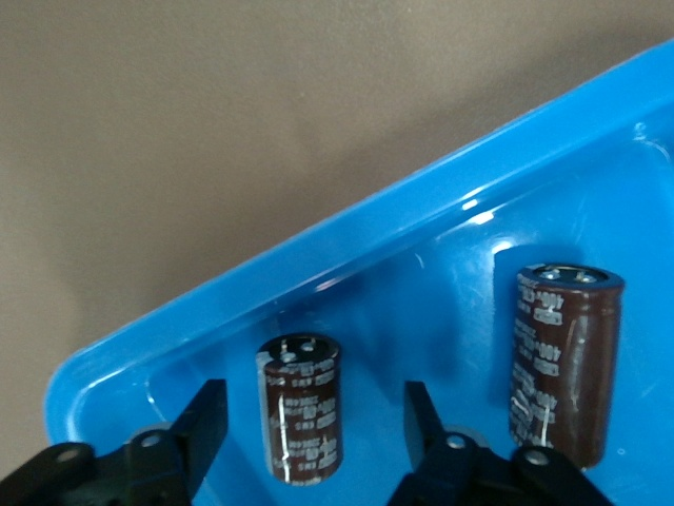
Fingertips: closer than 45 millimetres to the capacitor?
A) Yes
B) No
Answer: A)
